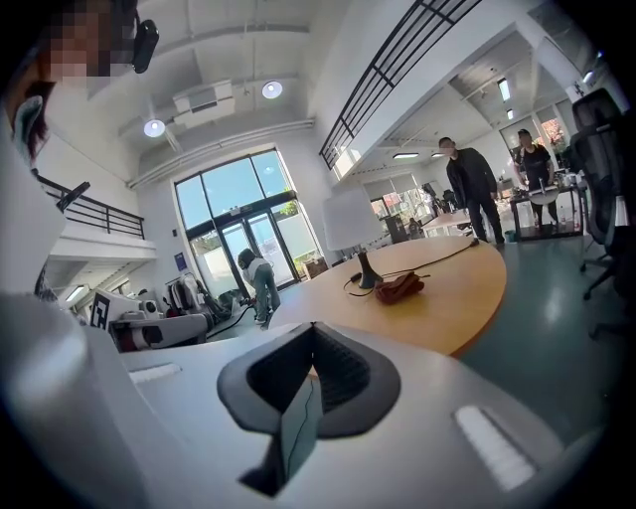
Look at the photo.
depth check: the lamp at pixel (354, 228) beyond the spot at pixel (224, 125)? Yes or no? No.
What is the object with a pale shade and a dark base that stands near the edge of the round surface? A table lamp
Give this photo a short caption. Robot's view of a bright, open workspace
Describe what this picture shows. A fisheye view past a dark gripper shows a rounded wooden table with a lamp and a crumpled dark red item on it, in a high-ceilinged white room with people, office chairs and tall glass doors.
